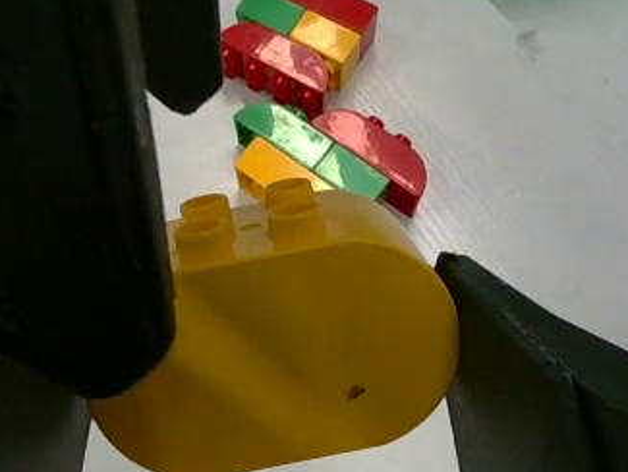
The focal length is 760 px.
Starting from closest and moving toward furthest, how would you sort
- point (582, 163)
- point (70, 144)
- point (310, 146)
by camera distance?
1. point (70, 144)
2. point (310, 146)
3. point (582, 163)

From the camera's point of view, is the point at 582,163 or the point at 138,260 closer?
the point at 138,260

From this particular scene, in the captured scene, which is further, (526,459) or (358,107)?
(358,107)

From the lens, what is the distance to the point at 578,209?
381 millimetres

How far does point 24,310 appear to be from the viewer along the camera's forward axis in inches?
2.92

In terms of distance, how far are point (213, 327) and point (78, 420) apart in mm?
29

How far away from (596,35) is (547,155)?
77 millimetres

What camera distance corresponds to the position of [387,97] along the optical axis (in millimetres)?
398

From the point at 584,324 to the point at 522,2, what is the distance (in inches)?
6.92

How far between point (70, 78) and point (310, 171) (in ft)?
0.963

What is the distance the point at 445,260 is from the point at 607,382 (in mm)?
59

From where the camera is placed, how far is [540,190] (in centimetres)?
38.4

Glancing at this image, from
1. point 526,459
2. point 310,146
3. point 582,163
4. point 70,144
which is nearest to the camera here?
point 70,144

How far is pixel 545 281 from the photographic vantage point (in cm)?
37.1

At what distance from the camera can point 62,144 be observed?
0.063 metres

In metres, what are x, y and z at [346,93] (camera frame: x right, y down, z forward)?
(0.017, -0.075, 0.398)

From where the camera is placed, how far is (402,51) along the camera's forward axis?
40.6 centimetres

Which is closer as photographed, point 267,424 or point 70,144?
point 70,144

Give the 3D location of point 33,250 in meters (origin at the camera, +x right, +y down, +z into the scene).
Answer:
(-0.026, 0.001, 0.070)

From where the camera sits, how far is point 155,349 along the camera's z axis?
0.080 m

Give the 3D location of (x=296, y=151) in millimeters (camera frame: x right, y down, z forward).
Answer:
(-8, -40, 355)

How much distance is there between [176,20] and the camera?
0.466ft

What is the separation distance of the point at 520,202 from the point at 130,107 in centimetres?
34.0
